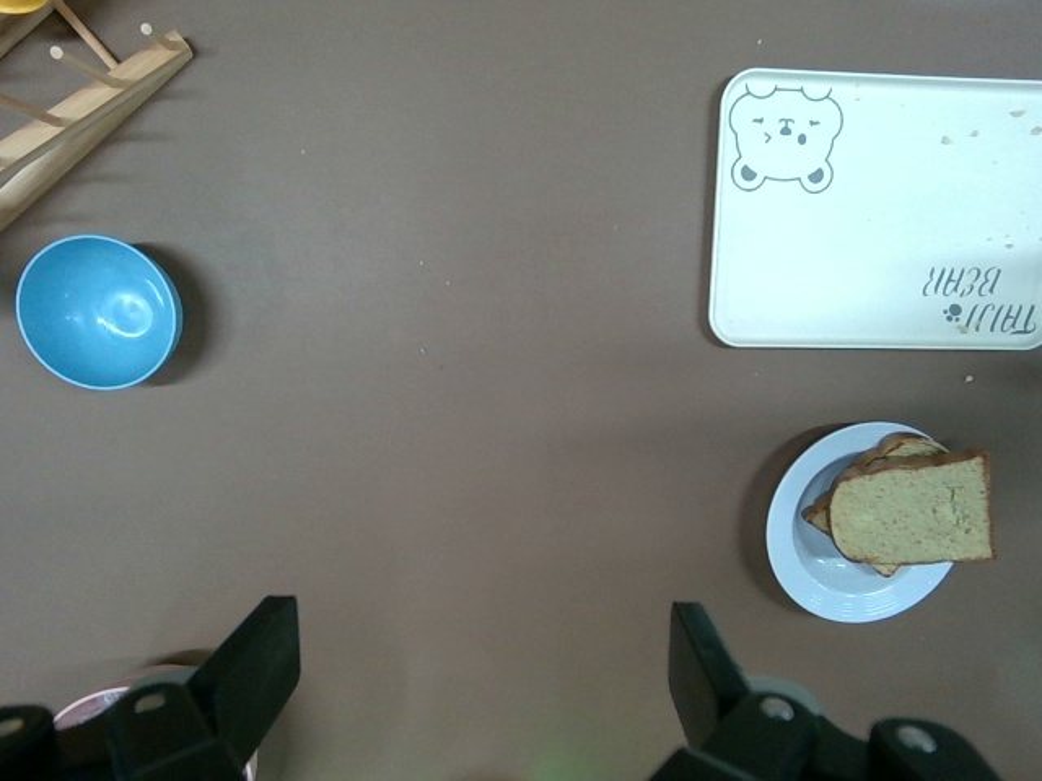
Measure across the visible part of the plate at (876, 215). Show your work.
Real span ≈ 26.8 cm
Edges: (874, 347), (881, 76)
Apparent span = √((881 − 874)² + (347 − 76)²) = 271 px
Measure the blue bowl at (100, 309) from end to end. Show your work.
Real span ≈ 13.4 cm
Edges: (44, 365), (150, 259)
Apparent span = √((150 − 44)² + (365 − 259)²) = 150 px
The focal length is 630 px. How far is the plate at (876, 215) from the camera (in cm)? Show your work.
Distance from the camera = focal length × real span ÷ apparent span = 630 × 26.8 ÷ 271 = 62.3 cm
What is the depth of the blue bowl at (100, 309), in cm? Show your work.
Distance from the camera = focal length × real span ÷ apparent span = 630 × 13.4 ÷ 150 = 56.3 cm
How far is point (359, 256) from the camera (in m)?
0.608
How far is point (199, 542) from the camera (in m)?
0.639
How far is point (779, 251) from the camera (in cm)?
63.5
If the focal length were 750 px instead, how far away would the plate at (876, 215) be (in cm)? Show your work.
Distance from the camera = focal length × real span ÷ apparent span = 750 × 26.8 ÷ 271 = 74.2 cm
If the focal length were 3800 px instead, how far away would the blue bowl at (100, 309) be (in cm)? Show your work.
Distance from the camera = focal length × real span ÷ apparent span = 3800 × 13.4 ÷ 150 = 339.5 cm
